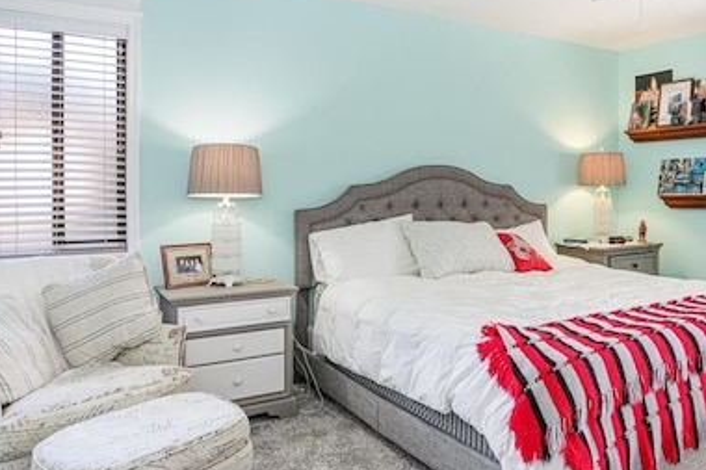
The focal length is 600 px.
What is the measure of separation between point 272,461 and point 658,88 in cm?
403

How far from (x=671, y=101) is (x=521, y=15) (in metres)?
1.51

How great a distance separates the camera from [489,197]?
4.38m

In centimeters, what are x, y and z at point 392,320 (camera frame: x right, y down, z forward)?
(19, 38, 274)

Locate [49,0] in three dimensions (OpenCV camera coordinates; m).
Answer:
(-1.51, -1.19, 3.20)

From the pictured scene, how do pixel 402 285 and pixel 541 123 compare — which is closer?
pixel 402 285

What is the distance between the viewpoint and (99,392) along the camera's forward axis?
237 cm

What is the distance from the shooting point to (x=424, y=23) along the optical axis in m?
4.13

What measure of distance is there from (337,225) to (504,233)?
117cm

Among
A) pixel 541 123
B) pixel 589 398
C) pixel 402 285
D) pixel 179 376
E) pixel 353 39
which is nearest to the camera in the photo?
pixel 589 398

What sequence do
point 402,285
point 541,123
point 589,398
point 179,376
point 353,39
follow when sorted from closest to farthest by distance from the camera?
point 589,398, point 179,376, point 402,285, point 353,39, point 541,123

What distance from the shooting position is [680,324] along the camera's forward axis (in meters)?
2.27

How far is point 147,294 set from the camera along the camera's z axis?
2.80 meters

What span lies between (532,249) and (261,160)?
1846mm

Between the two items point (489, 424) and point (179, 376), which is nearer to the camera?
point (489, 424)

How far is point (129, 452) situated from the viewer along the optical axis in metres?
1.92

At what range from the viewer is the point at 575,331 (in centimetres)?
222

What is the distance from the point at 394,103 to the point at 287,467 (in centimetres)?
239

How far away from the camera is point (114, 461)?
1882mm

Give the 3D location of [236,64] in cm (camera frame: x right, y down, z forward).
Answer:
(-67, -101, 362)

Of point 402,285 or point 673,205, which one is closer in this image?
point 402,285

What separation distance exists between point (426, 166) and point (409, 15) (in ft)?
3.45

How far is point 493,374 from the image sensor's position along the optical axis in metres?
2.02
